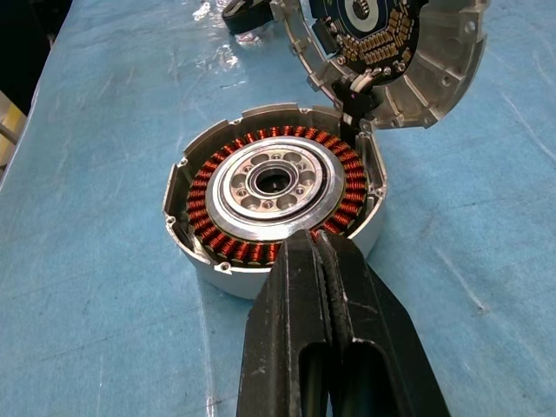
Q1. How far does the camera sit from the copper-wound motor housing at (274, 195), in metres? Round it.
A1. 0.15

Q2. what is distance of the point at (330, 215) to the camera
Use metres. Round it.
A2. 0.14

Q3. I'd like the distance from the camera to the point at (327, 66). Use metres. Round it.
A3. 0.15

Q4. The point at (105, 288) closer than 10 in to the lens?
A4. Yes

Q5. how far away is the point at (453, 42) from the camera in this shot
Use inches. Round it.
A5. 4

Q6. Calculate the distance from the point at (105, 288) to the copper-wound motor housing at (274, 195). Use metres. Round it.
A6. 0.10

